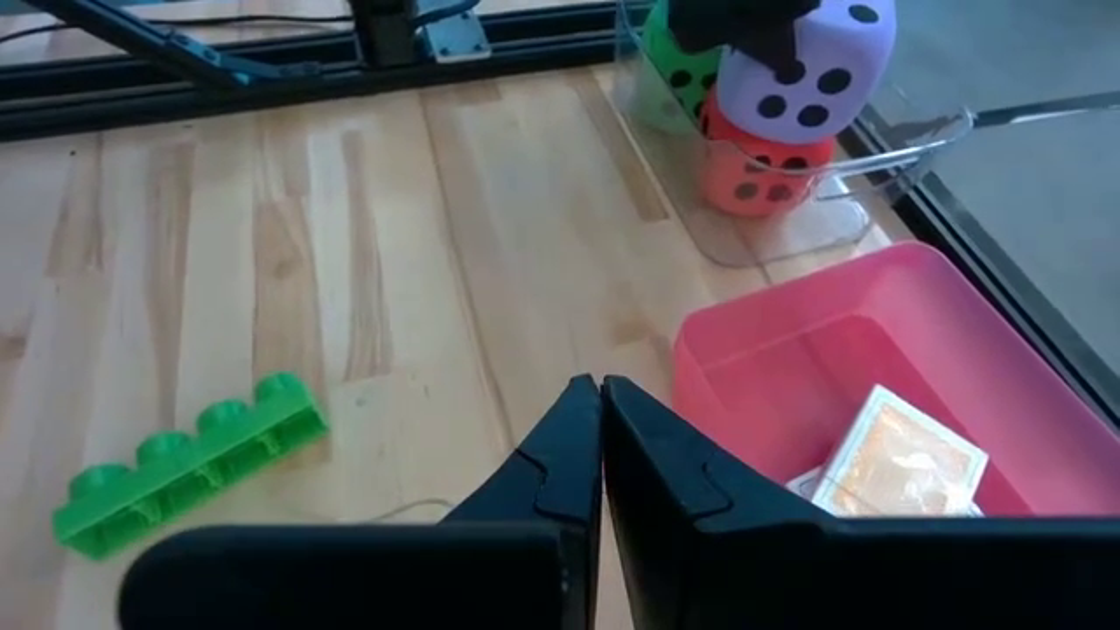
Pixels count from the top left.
From this vantage point, how far off is the pink tray (cm)?
38.1 centimeters
What gripper opening do I need for the green brick at (126, 499) (cm)?
4.3 centimeters
